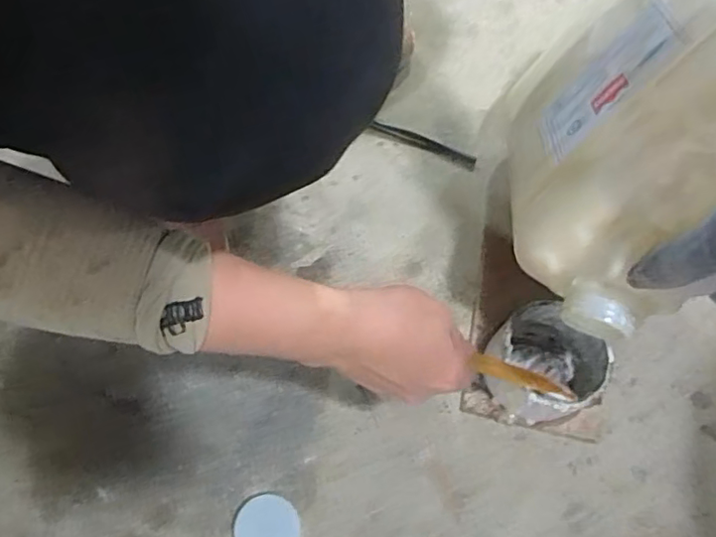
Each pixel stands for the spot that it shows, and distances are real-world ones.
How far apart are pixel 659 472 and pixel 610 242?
0.227m

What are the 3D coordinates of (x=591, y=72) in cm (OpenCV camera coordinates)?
(16.1, -13.5, 41.0)

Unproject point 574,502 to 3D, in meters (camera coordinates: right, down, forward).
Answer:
(0.164, 0.179, 0.434)

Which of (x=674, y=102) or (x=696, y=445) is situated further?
(x=696, y=445)

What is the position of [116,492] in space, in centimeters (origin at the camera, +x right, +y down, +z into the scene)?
(-18.2, 16.9, 40.3)

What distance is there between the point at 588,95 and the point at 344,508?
13.32 inches

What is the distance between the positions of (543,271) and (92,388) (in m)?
0.353

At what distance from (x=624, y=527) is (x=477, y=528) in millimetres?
113

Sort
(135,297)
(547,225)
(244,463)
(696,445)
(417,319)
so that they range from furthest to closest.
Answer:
1. (696,445)
2. (244,463)
3. (547,225)
4. (417,319)
5. (135,297)

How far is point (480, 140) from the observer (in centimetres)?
58.4

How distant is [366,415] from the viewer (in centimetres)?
44.5

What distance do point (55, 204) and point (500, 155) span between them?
43.3cm

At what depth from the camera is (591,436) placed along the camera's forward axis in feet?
1.493

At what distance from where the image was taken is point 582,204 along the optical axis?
35.7 centimetres

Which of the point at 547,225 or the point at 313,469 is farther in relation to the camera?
the point at 313,469

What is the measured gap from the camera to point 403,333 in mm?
308

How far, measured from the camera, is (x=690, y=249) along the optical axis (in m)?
0.288

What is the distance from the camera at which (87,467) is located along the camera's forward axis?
40.9 cm

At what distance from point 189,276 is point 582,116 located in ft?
0.920

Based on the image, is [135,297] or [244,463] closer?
[135,297]

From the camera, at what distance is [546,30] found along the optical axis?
672 mm

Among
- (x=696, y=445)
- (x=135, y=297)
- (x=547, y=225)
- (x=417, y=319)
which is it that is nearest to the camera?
(x=135, y=297)

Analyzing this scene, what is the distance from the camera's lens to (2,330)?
1.461 feet
